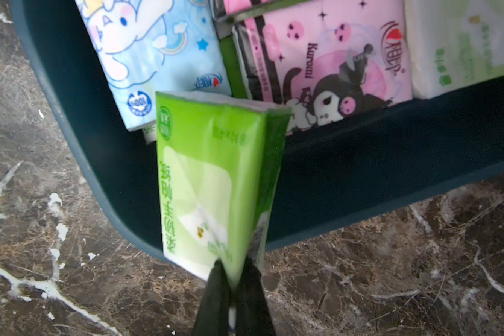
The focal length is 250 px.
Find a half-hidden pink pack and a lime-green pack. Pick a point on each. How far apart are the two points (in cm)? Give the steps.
Half-hidden pink pack: at (324, 51), depth ≈ 11.0 cm
Lime-green pack: at (222, 136), depth ≈ 8.3 cm
Gap across the image ≈ 5.5 cm
Depth gap = 11.0 - 8.3 = 2.7 cm
Distance = √(gap across the image² + depth gap²) = √(5.5² + 2.7²) = 6.1 cm
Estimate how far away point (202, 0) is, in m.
0.107
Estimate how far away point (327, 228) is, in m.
0.124
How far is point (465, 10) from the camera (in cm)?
10.9
